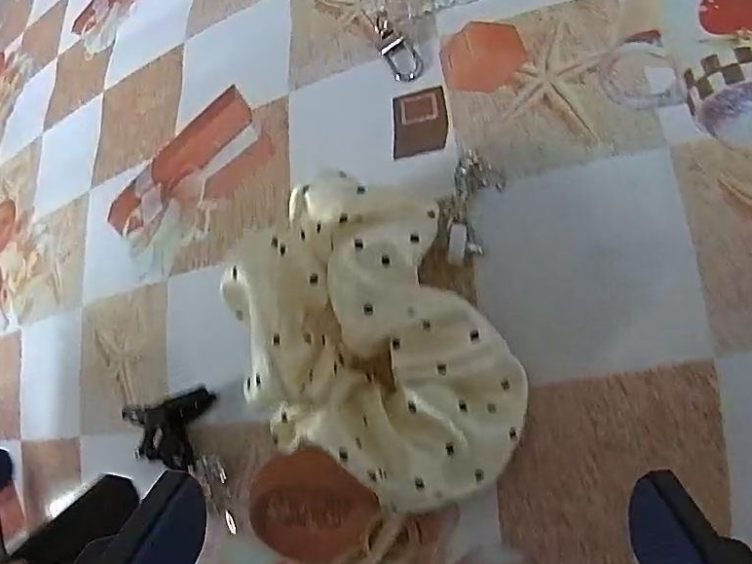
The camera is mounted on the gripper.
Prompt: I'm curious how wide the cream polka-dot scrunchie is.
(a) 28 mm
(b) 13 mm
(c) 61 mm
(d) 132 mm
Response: c

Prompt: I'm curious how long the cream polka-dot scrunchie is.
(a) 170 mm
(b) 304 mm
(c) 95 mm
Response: c

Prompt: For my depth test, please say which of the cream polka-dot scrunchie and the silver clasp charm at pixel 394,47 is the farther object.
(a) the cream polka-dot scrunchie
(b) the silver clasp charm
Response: b

